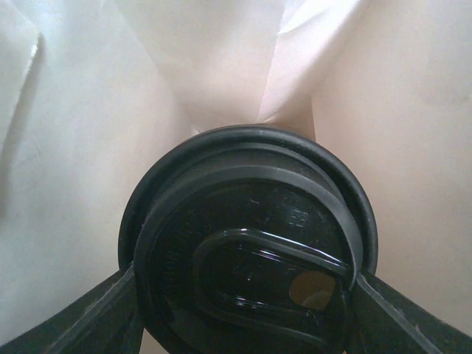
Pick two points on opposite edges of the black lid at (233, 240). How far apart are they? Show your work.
Real size ~ 8.5 cm
Endpoints: (119, 240), (376, 240)
Size in pixels = 376 - 119 = 257 px
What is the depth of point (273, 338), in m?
0.089
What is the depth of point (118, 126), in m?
0.232
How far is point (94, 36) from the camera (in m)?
0.229
